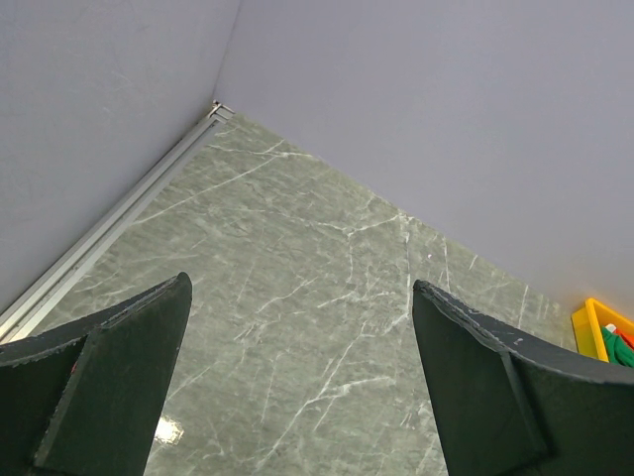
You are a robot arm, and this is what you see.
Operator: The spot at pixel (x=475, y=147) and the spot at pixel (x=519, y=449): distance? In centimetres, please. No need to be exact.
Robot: about 74 centimetres
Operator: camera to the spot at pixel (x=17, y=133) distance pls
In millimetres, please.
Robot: about 335 millimetres
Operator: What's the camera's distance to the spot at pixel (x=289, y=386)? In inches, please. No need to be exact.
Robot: about 21 inches
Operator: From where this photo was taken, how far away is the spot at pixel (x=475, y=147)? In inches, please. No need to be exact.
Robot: about 29 inches
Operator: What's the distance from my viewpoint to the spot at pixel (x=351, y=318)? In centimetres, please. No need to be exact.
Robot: about 64 centimetres
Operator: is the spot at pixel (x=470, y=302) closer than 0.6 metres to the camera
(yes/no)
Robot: no
